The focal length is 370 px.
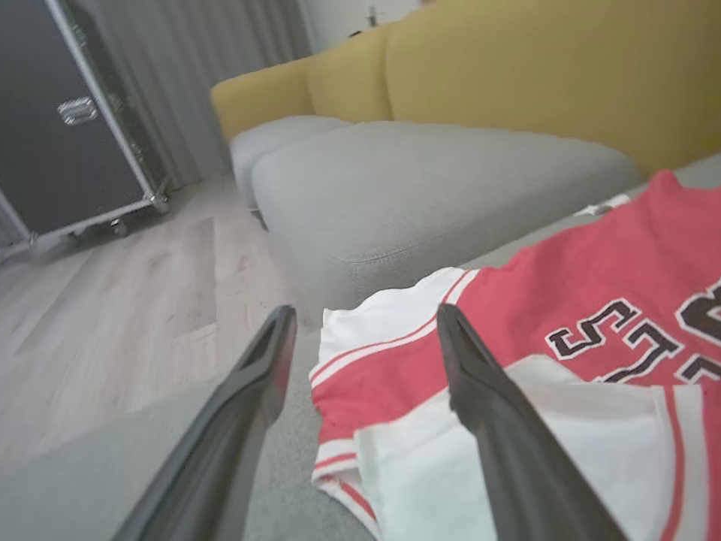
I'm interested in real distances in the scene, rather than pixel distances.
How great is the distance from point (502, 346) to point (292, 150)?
1095 mm

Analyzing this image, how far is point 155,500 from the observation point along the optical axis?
0.057 m

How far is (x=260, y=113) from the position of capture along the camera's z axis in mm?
2415

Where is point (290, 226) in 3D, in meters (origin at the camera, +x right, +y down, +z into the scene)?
(-0.137, -0.086, 0.722)

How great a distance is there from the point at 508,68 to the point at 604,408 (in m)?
0.895

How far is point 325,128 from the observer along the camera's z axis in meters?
1.606

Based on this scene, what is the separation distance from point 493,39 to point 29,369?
1607 mm

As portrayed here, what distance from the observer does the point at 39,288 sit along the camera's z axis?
5.749ft

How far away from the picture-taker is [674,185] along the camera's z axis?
1.124ft

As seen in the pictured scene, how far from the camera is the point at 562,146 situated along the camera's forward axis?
64.1 cm

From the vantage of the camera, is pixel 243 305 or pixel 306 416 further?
pixel 243 305

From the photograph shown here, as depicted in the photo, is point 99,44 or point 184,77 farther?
point 184,77

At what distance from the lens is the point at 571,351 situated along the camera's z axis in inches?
7.65

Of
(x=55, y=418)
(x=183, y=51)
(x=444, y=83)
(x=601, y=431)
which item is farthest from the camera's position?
(x=183, y=51)

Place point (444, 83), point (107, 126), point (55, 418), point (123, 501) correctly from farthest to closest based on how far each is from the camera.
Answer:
point (107, 126), point (444, 83), point (55, 418), point (123, 501)

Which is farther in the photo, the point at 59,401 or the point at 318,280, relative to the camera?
the point at 59,401

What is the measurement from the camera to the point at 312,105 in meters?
2.470

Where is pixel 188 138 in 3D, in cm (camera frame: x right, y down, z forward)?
(-143.0, -110.0, 309.0)

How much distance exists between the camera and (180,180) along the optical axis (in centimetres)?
317.9

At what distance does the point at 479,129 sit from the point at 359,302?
2.064 feet

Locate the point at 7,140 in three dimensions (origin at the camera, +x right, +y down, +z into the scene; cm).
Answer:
(-179.2, -66.2, 182.1)

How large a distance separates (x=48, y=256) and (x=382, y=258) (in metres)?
2.640

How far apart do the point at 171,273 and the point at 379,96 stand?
112.1 cm
